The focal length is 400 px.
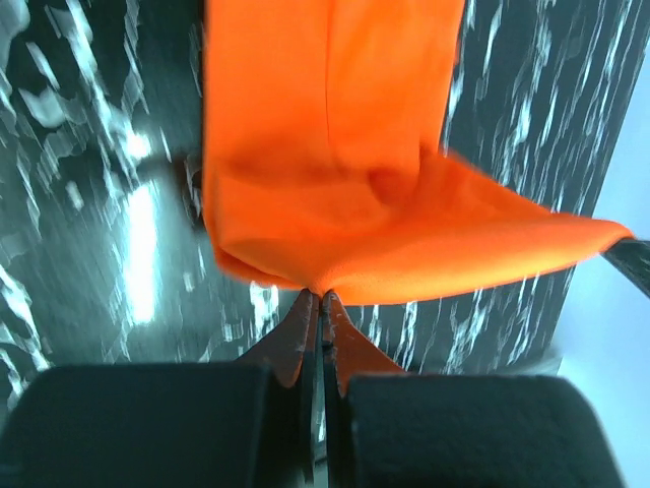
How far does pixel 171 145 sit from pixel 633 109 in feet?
2.19

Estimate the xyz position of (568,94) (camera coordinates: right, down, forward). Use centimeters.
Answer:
(29.5, -18.7, 47.7)

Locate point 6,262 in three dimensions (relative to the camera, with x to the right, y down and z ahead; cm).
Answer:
(-17.9, 0.8, 21.8)

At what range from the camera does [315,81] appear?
283 mm

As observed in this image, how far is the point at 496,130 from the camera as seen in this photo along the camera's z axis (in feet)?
1.38

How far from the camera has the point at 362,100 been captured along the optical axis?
30.9cm

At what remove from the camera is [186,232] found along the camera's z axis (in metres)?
0.27

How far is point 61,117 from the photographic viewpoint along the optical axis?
21.2 cm

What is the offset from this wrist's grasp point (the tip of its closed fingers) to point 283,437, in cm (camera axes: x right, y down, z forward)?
(-0.4, 0.7, -9.5)

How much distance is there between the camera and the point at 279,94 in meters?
0.27

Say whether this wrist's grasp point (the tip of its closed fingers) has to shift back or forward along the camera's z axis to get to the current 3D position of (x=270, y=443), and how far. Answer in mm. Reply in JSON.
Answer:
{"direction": "back", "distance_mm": 103}

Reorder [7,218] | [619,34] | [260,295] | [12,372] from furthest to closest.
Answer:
[619,34] > [260,295] > [12,372] > [7,218]

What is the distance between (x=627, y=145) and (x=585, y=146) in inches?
5.30

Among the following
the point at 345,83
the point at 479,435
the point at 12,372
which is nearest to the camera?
the point at 479,435

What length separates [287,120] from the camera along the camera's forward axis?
0.28 m

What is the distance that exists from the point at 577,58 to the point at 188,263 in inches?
19.52

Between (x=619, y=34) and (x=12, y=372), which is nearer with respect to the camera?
(x=12, y=372)

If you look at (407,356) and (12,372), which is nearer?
(12,372)

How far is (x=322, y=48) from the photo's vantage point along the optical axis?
0.28 m

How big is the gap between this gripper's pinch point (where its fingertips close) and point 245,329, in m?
0.19

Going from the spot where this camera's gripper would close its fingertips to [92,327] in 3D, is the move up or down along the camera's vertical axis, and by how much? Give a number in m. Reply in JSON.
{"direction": "down", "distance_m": 0.033}

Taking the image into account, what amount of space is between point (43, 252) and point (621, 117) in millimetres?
715

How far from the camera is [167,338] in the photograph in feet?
0.94

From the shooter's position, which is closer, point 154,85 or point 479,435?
point 479,435

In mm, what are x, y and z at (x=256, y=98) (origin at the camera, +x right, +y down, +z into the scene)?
(-47, -100, 263)

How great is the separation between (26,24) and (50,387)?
0.772 feet

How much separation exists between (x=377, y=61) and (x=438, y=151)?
0.322ft
